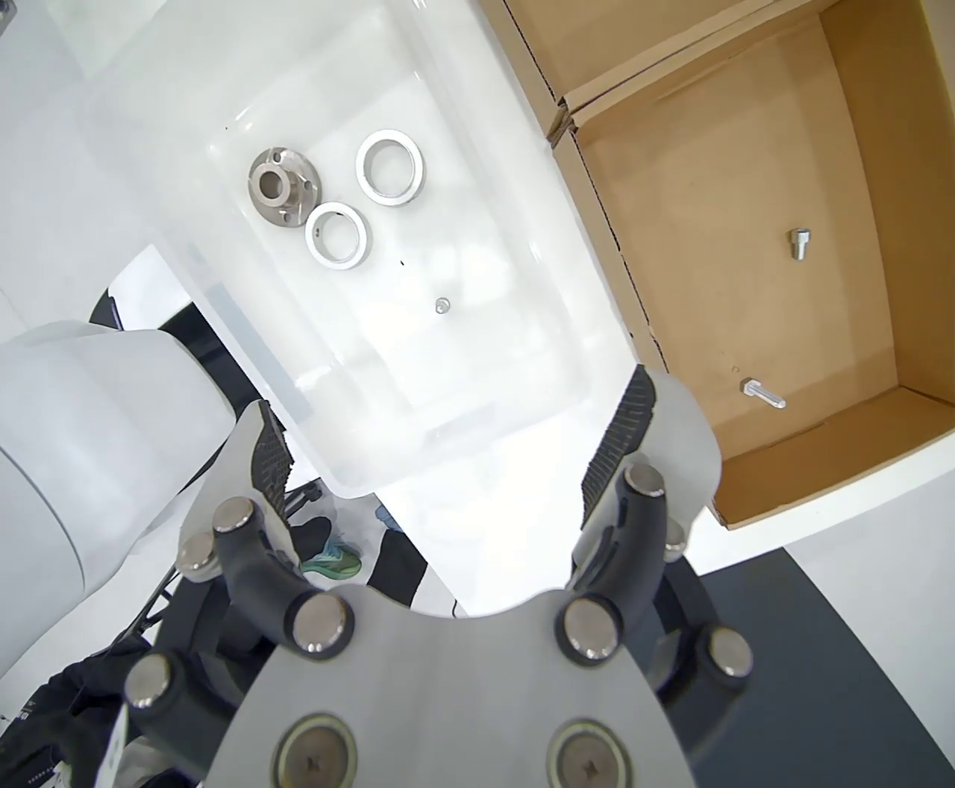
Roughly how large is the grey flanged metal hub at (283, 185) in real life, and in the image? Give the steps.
Actual size ≈ 5.6 cm
Edges: (262, 217), (304, 157)
Size in pixels = √((304 - 262)² + (217 - 157)²) = 73 px
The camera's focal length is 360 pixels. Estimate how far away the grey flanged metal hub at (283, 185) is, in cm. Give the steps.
Depth = focal length × actual size / size in pixels = 360 × 5.6 / 73 = 27.6 cm
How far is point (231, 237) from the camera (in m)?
0.29
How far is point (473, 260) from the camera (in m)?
0.28
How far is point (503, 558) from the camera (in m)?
0.40
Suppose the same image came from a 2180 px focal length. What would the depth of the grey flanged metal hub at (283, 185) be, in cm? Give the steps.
Depth = focal length × actual size / size in pixels = 2180 × 5.6 / 73 = 167.2 cm
